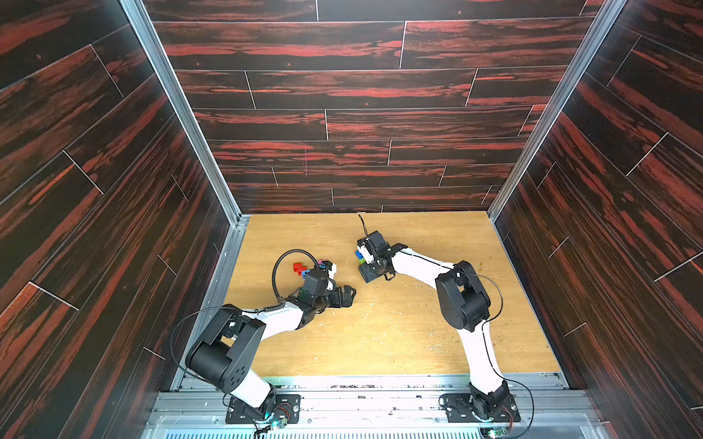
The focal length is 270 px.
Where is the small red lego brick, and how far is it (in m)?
(297, 266), 1.045 m
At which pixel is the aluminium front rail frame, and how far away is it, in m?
(333, 406), 0.765 m
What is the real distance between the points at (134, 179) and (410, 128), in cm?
82.7
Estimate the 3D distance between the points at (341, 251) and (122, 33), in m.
0.886
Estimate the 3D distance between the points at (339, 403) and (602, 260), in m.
0.817
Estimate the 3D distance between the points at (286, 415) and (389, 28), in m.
1.069
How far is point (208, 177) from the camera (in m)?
1.046
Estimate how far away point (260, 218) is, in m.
1.234
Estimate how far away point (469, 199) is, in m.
1.185
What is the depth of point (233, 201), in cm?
118.5
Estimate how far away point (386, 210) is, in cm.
121.7
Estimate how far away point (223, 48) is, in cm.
74.1
